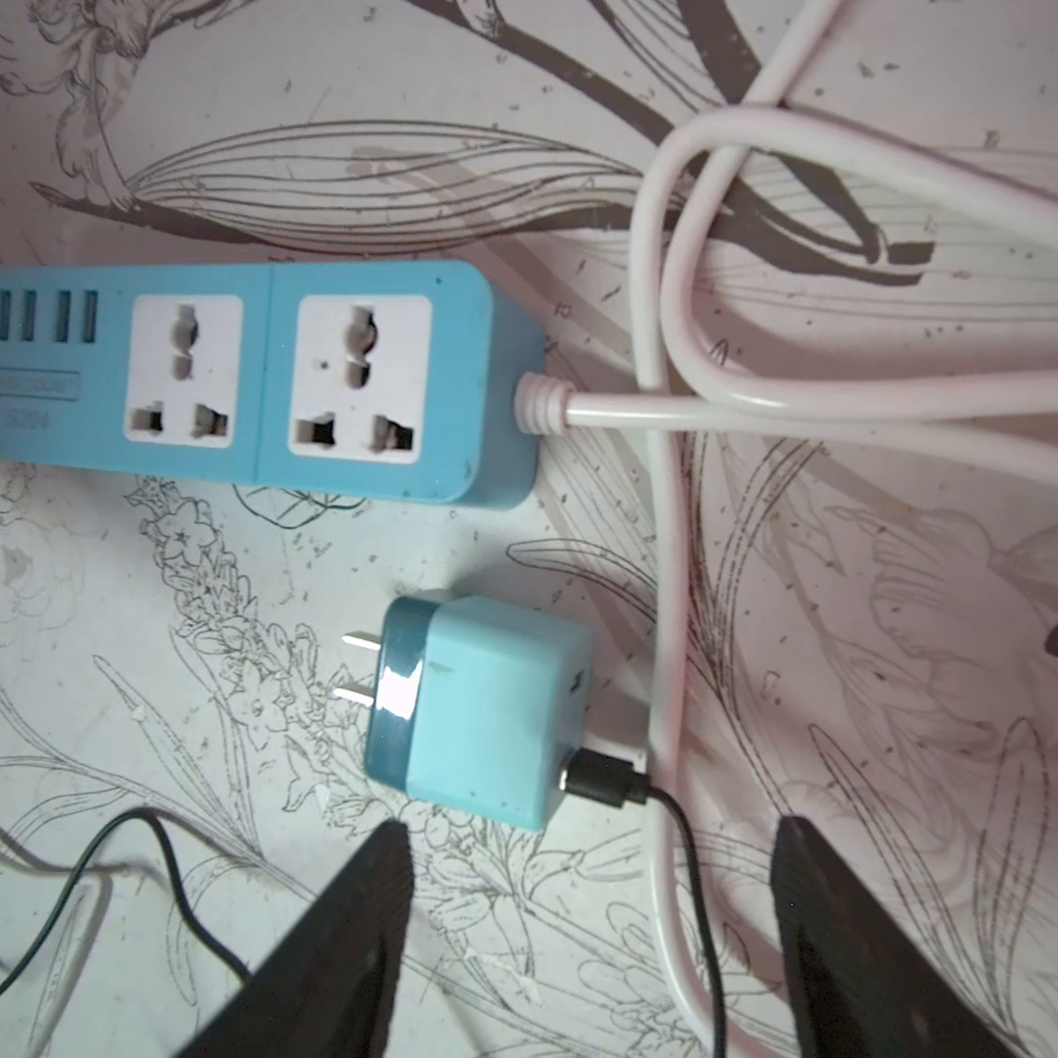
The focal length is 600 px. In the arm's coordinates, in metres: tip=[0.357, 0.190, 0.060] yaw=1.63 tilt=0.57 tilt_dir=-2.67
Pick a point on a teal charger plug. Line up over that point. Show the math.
Teal charger plug: pixel (479, 696)
Spot straight below the gripper: (636, 775)
Gap right in the picture ~ -0.032 m
Gap up in the picture ~ 0.017 m
Picture right, in the arm's axes = (cos(yaw), sin(yaw)) = (cos(1.63), sin(1.63)) = (-0.059, 0.998)
Picture up, in the arm's axes = (-sin(yaw), cos(yaw)) = (-0.998, -0.059)
Move = gap right * picture right + gap up * picture up = -0.032 * (-0.059, 0.998) + 0.017 * (-0.998, -0.059) = (-0.015, -0.033) m
New position = tip + move = (0.357, 0.190) + (-0.015, -0.033) = (0.342, 0.157) m
Length of the move = sqrt((-0.015)**2 + (-0.033)**2) = 0.036 m
Already lined up (within 0.02 m)? 0.036 >= 0.02, so no
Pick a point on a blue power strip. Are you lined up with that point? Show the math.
Blue power strip: pixel (285, 376)
Spot straight below the gripper: (636, 775)
Gap right in the picture ~ -0.077 m
Gap up in the picture ~ 0.083 m
Picture right, in the arm's axes = (cos(yaw), sin(yaw)) = (cos(1.63), sin(1.63)) = (-0.059, 0.998)
Picture up, in the arm's axes = (-sin(yaw), cos(yaw)) = (-0.998, -0.059)
Move = gap right * picture right + gap up * picture up = -0.077 * (-0.059, 0.998) + 0.083 * (-0.998, -0.059) = (-0.078, -0.082) m
New position = tip + move = (0.357, 0.190) + (-0.078, -0.082) = (0.279, 0.108) m
Length of the move = sqrt((-0.078)**2 + (-0.082)**2) = 0.113 m
Lined up (within 0.02 m)? 0.113 >= 0.02, so no
